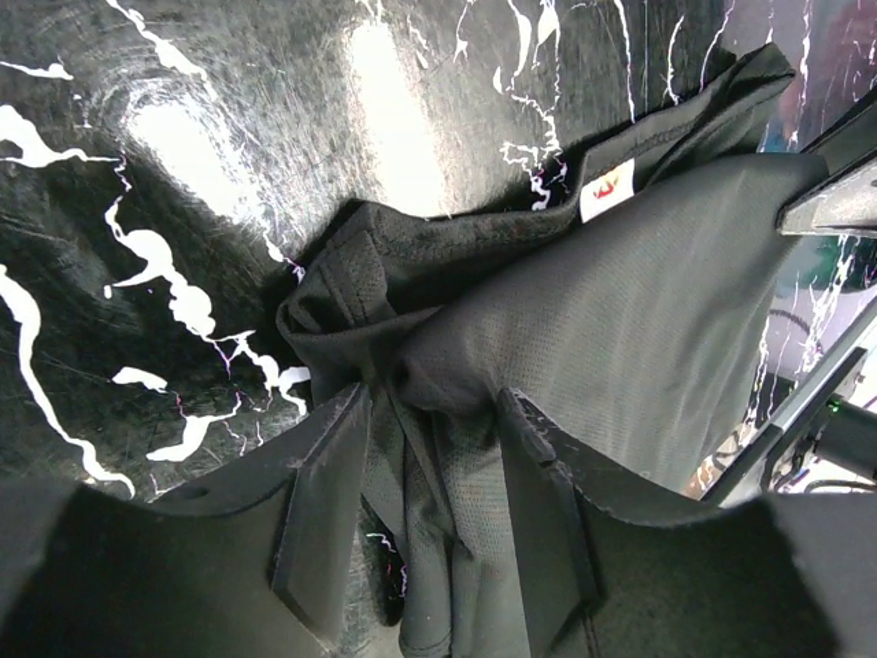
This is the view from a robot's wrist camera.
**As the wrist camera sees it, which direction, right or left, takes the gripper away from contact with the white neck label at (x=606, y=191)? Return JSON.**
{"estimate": "left"}

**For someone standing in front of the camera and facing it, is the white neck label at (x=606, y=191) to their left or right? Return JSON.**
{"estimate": "left"}

